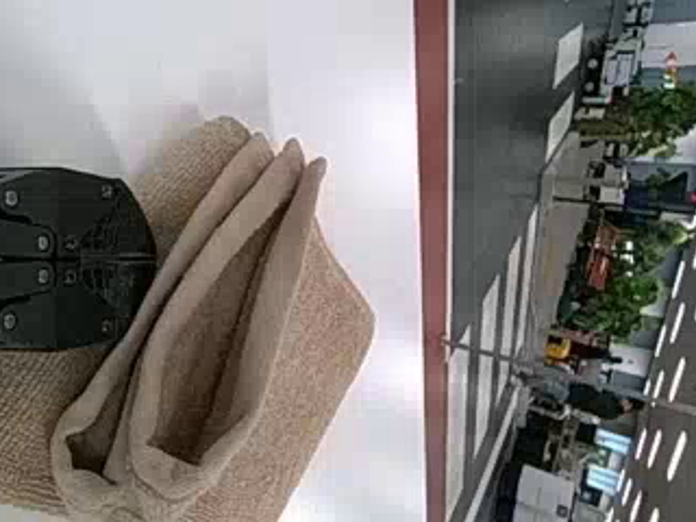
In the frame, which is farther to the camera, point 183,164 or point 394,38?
point 394,38

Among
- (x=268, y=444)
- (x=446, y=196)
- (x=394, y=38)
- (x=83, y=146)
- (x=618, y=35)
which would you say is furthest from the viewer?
(x=618, y=35)

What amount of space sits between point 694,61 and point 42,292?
28.691ft

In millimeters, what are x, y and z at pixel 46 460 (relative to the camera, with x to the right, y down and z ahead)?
(-127, 84, 188)

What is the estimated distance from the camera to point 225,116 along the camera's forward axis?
0.250m

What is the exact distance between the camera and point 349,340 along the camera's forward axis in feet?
1.097

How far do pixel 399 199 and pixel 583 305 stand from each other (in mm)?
8919

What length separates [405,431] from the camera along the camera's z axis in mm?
585

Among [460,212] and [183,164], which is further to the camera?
[460,212]

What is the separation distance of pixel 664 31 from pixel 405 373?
8.389 metres

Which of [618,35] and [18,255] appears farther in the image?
[618,35]

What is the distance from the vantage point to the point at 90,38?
18.7 centimetres

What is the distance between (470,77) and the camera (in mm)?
2933

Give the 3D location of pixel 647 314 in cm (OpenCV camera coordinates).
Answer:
(494.8, 88.6, 818.1)

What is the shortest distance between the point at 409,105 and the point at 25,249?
0.342 m

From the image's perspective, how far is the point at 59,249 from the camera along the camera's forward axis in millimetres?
165

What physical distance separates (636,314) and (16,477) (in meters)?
9.535

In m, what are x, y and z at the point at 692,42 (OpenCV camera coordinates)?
(4.706, -3.002, 6.778)

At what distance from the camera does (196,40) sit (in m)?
0.227

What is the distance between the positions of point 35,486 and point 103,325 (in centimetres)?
7.4

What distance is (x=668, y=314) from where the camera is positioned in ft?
26.577

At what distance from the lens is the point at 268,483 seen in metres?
0.301

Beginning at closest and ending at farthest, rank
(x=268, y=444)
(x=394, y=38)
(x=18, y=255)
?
(x=18, y=255)
(x=268, y=444)
(x=394, y=38)
